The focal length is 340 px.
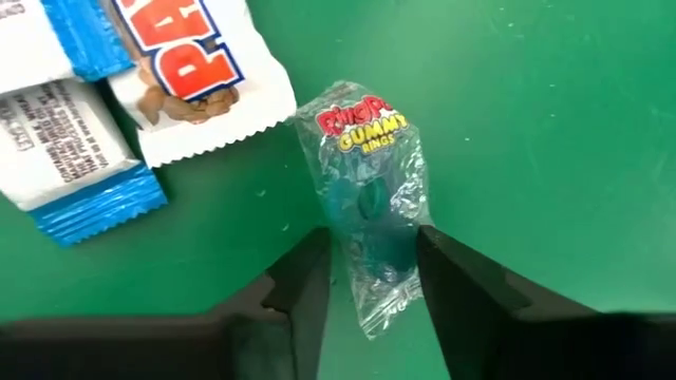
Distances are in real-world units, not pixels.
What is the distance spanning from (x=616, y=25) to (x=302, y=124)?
10.5 cm

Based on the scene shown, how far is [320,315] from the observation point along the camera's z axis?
8.8 cm

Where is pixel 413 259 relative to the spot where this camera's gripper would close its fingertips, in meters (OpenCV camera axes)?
(0.011, 0.002, -0.010)

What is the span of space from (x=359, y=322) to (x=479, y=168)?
62mm

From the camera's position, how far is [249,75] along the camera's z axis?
0.082 metres

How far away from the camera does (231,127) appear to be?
0.280 feet

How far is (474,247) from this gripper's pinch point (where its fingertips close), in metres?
0.034

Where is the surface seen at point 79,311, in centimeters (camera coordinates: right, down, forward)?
(-7.3, 3.5, 9.7)

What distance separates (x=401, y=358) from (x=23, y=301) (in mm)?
113

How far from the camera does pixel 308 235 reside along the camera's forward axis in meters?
0.098

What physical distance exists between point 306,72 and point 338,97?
14 millimetres

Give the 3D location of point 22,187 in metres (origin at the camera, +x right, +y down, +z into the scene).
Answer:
(-0.076, 0.000, 0.083)

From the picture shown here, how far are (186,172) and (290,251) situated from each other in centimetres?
3.8

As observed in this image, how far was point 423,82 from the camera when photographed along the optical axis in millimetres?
101

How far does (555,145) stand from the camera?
11.1cm

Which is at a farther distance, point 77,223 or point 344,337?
point 344,337

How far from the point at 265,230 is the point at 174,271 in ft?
0.093

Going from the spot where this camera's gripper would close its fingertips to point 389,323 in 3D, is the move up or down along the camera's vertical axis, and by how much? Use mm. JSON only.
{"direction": "down", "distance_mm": 25}

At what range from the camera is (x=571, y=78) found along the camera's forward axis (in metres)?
0.108

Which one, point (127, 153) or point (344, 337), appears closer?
point (127, 153)

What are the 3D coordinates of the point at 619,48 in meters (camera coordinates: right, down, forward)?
(0.090, -0.045, 0.109)

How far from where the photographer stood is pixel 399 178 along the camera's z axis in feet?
0.294

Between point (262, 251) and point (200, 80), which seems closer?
point (200, 80)

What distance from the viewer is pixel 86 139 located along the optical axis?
8.2cm

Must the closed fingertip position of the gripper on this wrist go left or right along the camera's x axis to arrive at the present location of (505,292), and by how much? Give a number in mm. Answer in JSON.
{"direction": "right", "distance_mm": 21}
